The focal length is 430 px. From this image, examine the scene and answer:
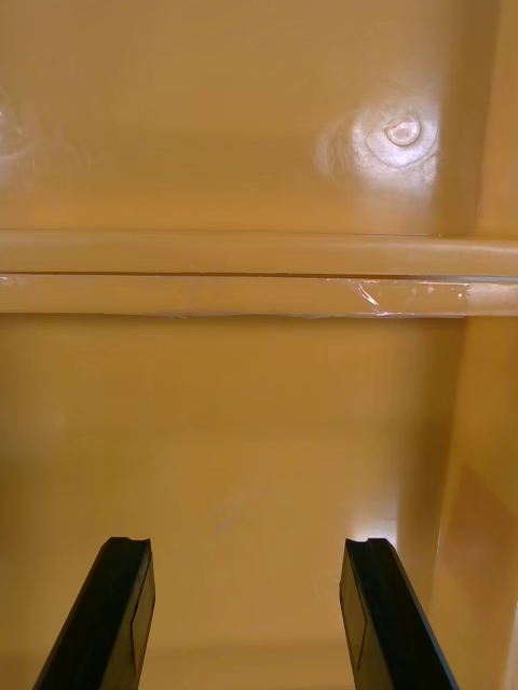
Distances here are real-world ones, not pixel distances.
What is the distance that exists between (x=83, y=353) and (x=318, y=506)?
0.170 meters

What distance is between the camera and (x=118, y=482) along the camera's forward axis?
0.253 m

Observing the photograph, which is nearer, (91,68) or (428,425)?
(91,68)

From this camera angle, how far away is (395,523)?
0.274m

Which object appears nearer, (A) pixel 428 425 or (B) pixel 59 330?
(B) pixel 59 330

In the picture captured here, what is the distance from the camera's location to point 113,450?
24.9 centimetres

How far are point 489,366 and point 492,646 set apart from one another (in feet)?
0.511

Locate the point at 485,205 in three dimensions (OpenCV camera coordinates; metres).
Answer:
(0.130, -0.077, 0.233)

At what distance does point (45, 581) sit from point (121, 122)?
27.3cm

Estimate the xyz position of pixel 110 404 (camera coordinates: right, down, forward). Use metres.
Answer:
(-0.080, 0.035, 0.244)

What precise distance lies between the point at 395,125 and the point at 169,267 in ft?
0.493

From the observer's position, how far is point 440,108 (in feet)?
0.739

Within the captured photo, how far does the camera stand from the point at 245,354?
24.4 cm

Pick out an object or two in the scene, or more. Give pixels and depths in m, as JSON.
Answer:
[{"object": "bare bin floor", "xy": [259, 453], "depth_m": 0.257}]

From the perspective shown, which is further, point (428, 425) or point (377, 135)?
point (428, 425)

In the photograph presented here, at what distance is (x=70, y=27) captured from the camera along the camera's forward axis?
204 mm

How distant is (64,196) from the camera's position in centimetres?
22.0

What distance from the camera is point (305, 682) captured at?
29.4 cm
